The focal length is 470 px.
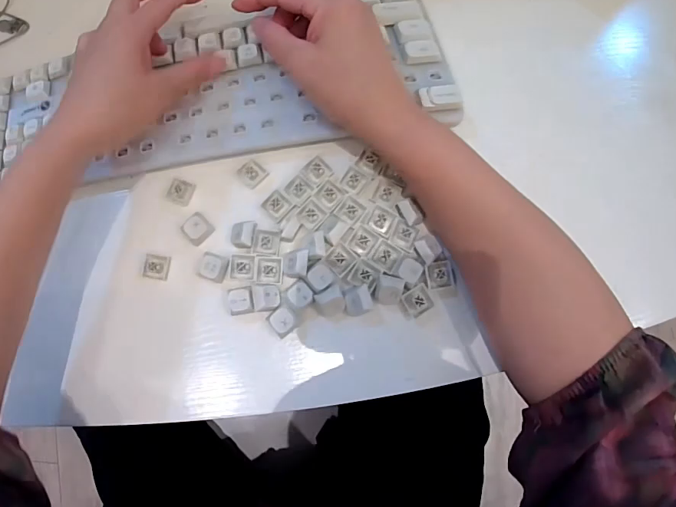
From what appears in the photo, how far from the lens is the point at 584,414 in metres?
0.215

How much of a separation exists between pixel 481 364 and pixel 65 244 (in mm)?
308

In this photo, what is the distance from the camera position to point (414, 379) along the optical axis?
0.293m

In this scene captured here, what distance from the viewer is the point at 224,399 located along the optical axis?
0.286 meters

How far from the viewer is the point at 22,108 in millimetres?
310

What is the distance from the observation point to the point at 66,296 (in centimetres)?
29.7

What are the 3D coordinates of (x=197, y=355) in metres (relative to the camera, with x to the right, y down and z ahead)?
(-0.089, 0.067, 0.290)

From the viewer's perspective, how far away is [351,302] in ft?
0.961

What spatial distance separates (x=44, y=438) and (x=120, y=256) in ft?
3.196

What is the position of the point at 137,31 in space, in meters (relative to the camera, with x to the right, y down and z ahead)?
(-0.118, -0.145, 0.258)

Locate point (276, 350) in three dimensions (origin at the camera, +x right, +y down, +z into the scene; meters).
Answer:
(-0.037, 0.061, 0.291)

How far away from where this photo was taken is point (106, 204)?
12.31 inches

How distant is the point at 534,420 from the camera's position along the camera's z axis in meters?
0.264

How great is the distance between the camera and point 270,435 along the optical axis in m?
0.583
